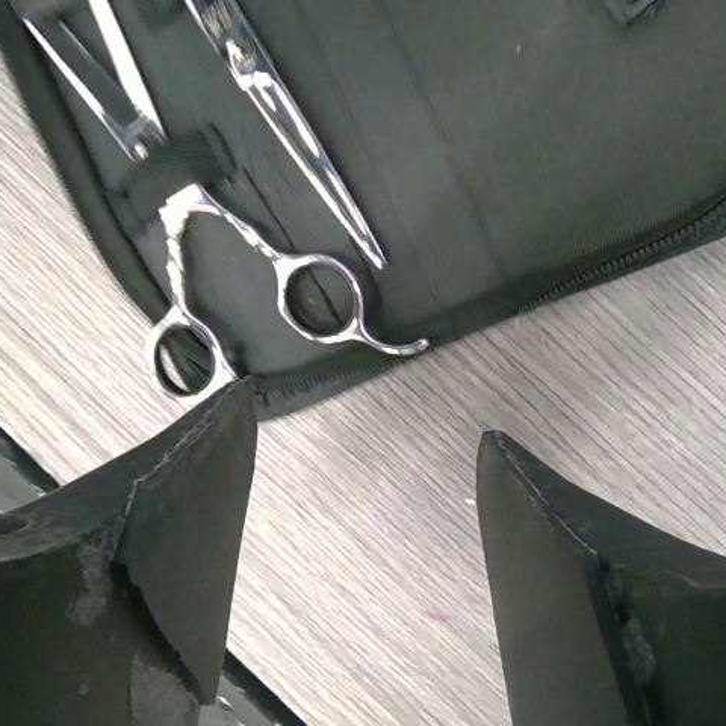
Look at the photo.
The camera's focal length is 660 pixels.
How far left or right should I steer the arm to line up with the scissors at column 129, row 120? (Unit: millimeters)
Looks like 70 millimetres left.
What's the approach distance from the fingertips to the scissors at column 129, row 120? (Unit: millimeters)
It's 99 millimetres.
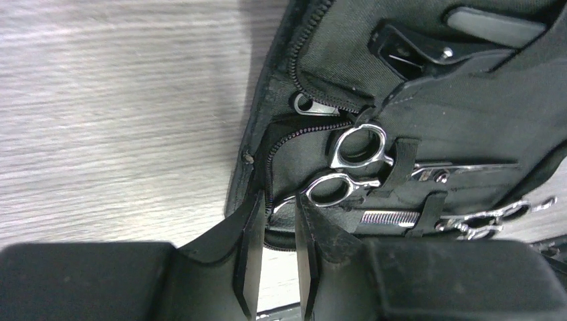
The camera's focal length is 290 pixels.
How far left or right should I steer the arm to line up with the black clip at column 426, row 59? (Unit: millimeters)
Looks like 61 millimetres right.
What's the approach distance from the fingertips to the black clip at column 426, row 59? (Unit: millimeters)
It's 24 millimetres.
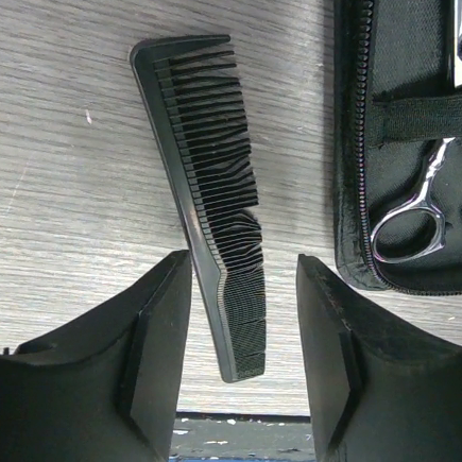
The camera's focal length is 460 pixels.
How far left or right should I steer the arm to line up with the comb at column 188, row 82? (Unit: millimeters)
Looks like 12 millimetres left.
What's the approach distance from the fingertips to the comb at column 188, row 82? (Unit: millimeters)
It's 17 millimetres.
